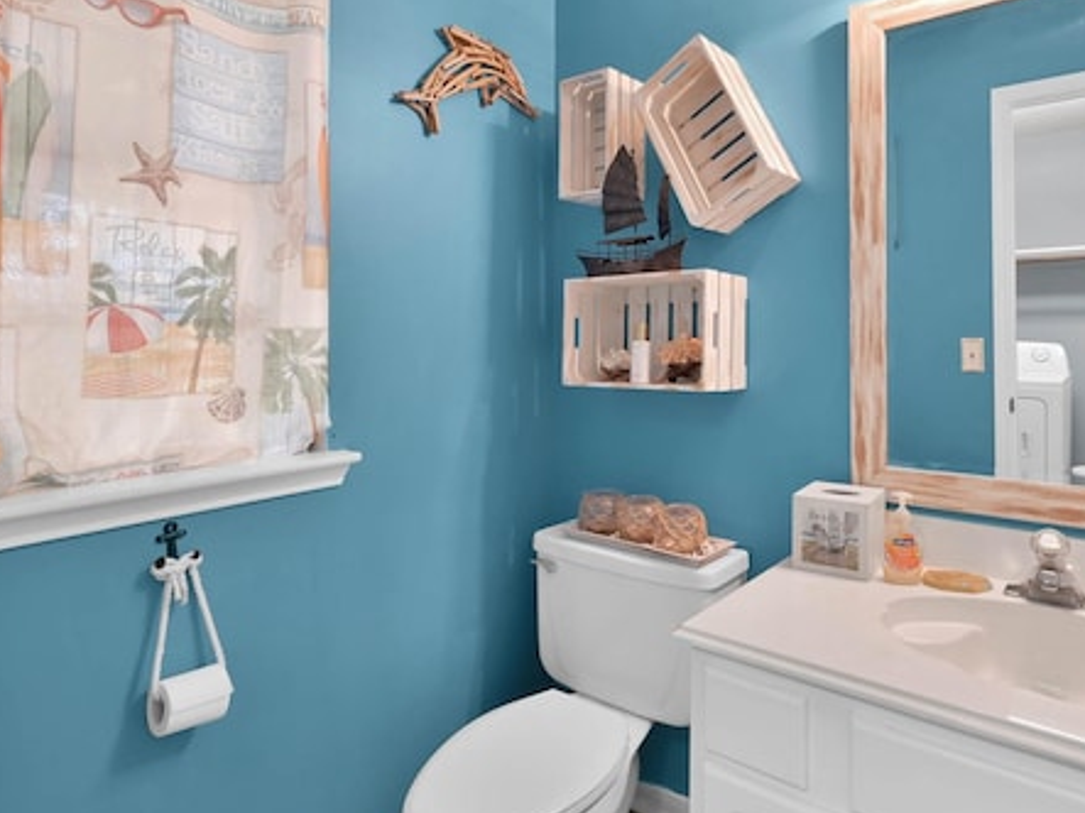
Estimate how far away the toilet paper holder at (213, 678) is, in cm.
121.2
